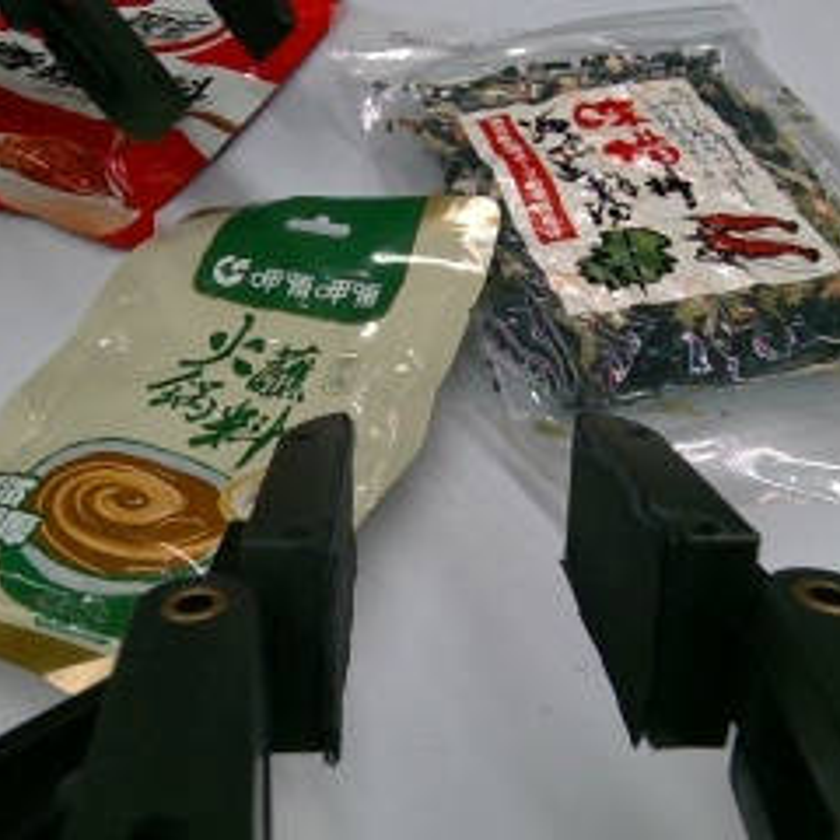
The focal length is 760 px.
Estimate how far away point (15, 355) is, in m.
0.254
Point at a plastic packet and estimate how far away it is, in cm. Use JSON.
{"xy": [726, 299], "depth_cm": 23.8}
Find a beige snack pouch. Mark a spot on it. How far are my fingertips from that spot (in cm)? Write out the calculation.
Where the fingertips would meet: at (458, 465), depth ~ 11.2 cm
Beige snack pouch: at (281, 313), depth ~ 24.8 cm
Forward = object depth - fingertip depth = 24.8 - 11.2 = 13.6 cm
Right of the fingertips ~ -4.7 cm
Down from the fingertips ~ -4.1 cm
Straight-line distance = sqrt(forward**2 + right**2 + down**2) = sqrt(13.6**2 + (-4.7)**2 + (-4.1)**2) = 15.0 cm
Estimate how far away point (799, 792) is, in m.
0.063
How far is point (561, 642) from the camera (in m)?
0.192
